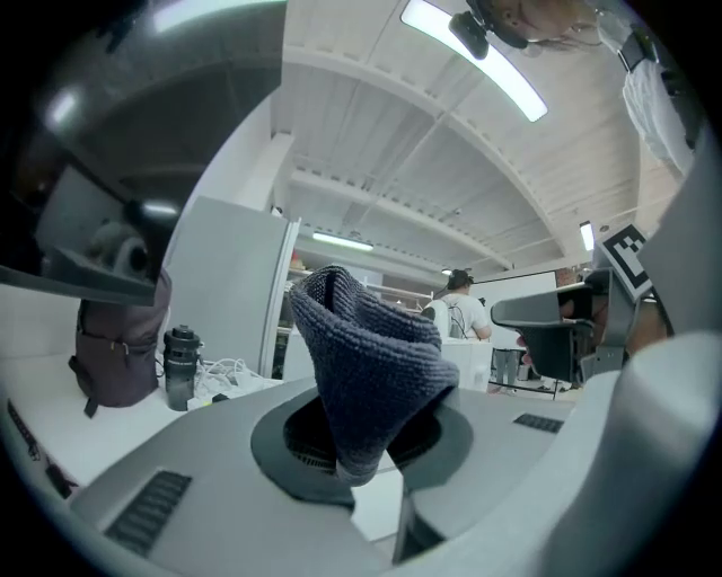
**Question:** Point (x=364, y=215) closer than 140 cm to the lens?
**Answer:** No.

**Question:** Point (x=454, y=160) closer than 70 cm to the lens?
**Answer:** No.

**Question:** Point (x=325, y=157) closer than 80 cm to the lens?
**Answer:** No.

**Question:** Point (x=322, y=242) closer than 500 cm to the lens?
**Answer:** Yes.

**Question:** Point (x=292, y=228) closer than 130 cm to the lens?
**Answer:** Yes.

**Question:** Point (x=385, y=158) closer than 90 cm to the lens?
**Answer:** No.

